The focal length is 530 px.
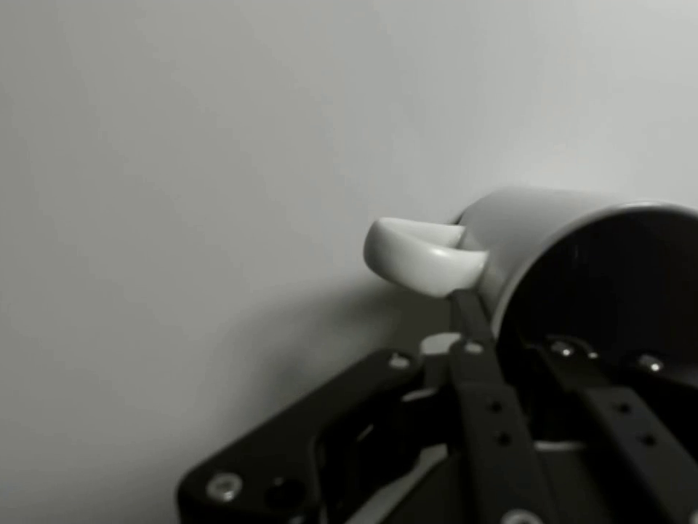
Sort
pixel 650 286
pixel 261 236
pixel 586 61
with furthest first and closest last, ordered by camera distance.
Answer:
1. pixel 261 236
2. pixel 586 61
3. pixel 650 286

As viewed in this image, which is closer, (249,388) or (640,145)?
(640,145)

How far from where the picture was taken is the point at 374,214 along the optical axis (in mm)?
266

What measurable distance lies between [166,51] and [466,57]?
0.146 meters

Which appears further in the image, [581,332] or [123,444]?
[123,444]

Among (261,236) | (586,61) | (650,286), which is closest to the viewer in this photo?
(650,286)

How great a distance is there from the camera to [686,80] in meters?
0.233

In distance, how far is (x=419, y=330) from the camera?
278mm

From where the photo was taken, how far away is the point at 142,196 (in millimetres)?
283

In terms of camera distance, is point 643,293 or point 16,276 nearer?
point 643,293

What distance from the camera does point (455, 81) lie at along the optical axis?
0.248m

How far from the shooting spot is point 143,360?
0.992ft

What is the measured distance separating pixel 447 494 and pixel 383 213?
19.1cm

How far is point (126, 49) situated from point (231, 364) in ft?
0.552

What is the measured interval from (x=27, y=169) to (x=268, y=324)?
147 millimetres

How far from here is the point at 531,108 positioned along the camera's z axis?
0.804ft

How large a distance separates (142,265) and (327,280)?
0.098 m

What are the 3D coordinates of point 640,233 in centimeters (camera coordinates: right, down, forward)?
(10.8, -1.0, 19.0)

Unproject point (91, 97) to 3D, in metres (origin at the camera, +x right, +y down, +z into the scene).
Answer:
(-0.129, -0.082, 0.281)

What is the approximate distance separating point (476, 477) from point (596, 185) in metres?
0.210

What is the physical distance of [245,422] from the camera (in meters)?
0.304

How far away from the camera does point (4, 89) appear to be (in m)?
0.287

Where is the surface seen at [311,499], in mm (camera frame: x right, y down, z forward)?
(-6, 38, 87)
